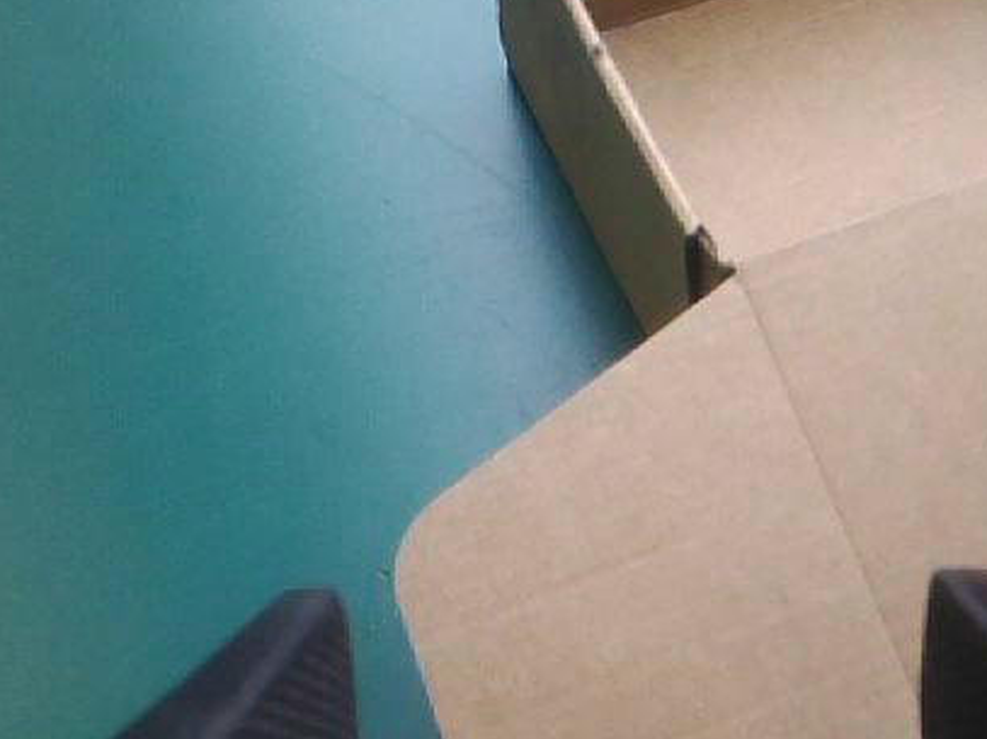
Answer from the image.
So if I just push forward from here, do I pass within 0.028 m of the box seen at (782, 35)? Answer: no
